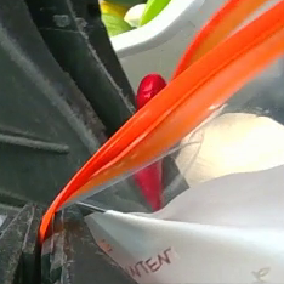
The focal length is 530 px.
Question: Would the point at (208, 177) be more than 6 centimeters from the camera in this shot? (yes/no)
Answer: Yes.

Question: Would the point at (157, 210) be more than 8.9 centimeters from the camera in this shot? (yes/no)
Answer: Yes.

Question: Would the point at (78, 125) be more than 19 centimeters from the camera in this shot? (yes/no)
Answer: No.

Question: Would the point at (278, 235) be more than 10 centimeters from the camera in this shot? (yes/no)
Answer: Yes.

